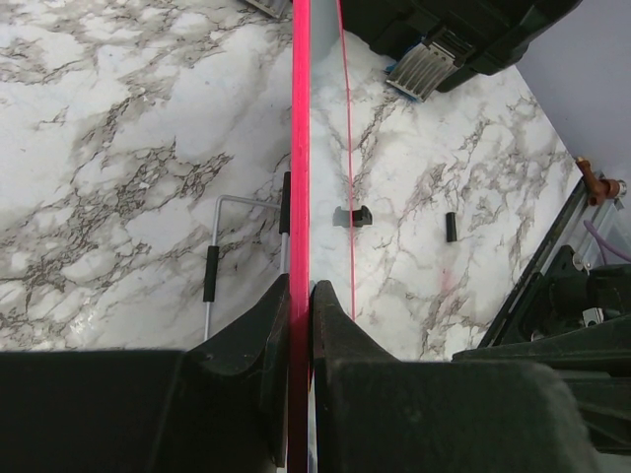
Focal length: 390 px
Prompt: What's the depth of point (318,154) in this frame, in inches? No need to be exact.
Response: 17 inches.

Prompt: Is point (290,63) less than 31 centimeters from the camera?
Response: No.

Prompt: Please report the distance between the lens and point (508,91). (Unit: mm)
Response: 655 millimeters.

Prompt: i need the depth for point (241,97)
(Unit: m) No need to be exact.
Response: 0.41 meters.

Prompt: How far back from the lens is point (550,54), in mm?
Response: 663 millimeters.

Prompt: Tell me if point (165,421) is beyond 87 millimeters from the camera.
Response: No.

